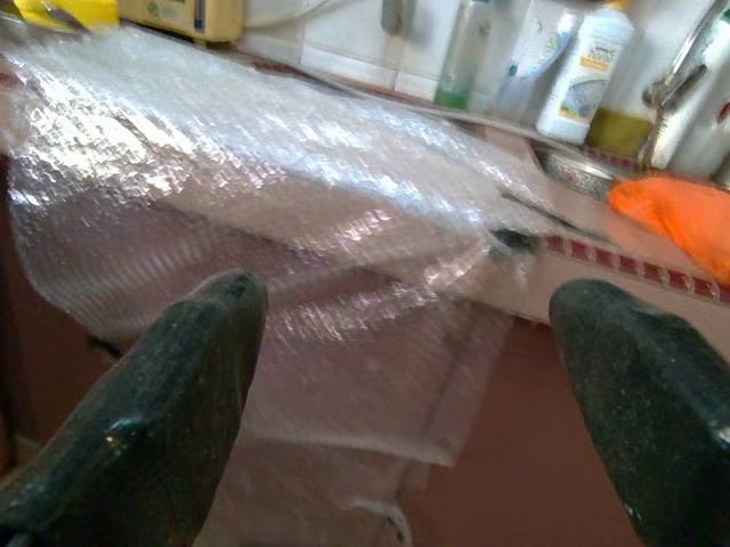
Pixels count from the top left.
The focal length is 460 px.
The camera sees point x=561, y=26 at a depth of 72cm.
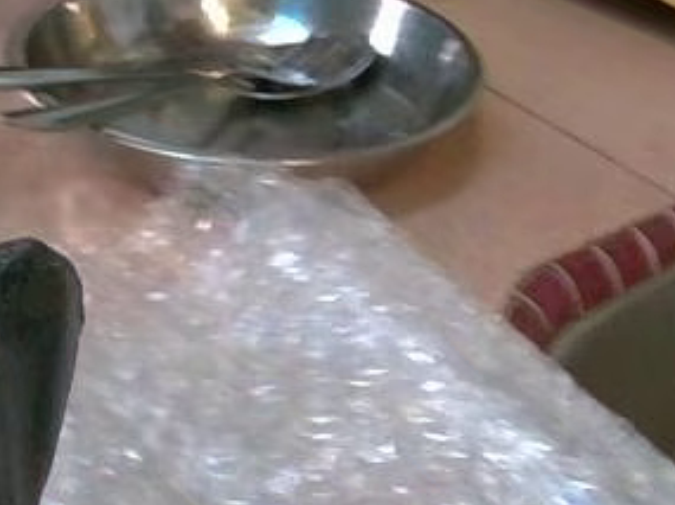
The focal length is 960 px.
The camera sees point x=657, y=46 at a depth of 43cm.
